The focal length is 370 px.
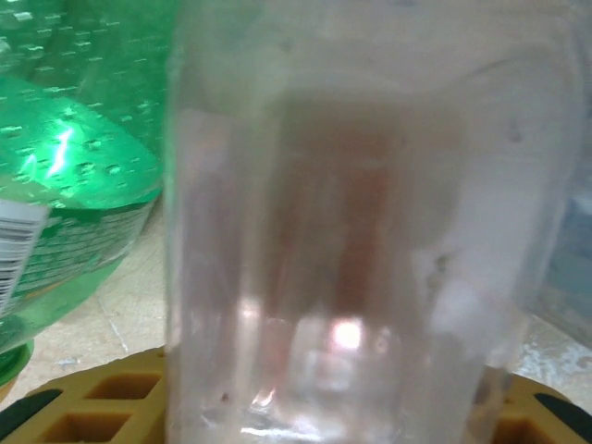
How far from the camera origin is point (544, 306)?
0.307 feet

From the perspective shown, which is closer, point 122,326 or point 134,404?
point 134,404

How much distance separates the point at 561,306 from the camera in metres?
0.09

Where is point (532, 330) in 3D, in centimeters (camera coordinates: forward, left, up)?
(9.4, -6.2, -2.9)

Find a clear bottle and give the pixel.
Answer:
(370,231)

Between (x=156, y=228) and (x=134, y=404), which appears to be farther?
(x=156, y=228)

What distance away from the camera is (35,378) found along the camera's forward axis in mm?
141

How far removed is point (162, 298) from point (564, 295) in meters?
0.12

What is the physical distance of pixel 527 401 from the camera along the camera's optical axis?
60mm

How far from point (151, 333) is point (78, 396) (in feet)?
0.22

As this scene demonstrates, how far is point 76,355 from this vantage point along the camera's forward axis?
13.3cm

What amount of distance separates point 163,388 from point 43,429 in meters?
0.02

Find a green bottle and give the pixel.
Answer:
(83, 139)

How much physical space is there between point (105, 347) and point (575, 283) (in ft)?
0.48

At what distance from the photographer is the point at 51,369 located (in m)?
0.14

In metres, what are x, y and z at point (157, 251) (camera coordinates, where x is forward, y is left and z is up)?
(0.120, 0.045, -0.010)

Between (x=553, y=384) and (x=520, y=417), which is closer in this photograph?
(x=520, y=417)

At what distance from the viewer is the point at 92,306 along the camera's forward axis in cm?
12.7

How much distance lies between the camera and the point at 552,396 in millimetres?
62
